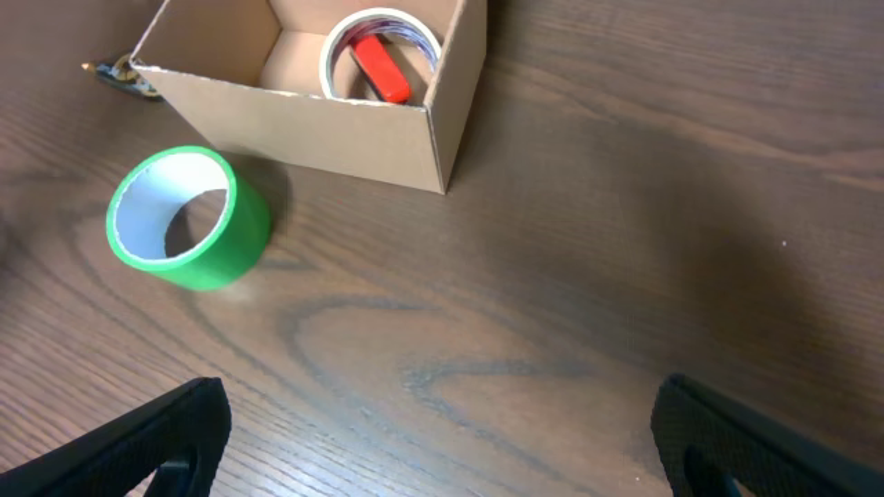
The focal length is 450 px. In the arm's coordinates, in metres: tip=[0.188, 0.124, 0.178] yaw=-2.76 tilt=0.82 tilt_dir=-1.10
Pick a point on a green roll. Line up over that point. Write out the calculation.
Green roll: at (185, 171)
Where the gripper would land: (470, 424)
Error right in the picture ≈ -0.198 m
Error up in the picture ≈ 0.167 m
Picture right, in the arm's axes = (cos(yaw), sin(yaw)) = (cos(-2.76), sin(-2.76)) = (-0.928, -0.372)
Picture up, in the arm's axes = (-sin(yaw), cos(yaw)) = (0.372, -0.928)
Move = error right * picture right + error up * picture up = -0.198 * (-0.928, -0.372) + 0.167 * (0.372, -0.928) = (0.246, -0.081) m
New position = tip + move = (0.188, 0.124) + (0.246, -0.081) = (0.434, 0.043) m
Distance to move = sqrt(0.246^2 + (-0.081)^2) = 0.259 m
Lined up before the move (within 0.02 m)? 0.259 >= 0.02, so no
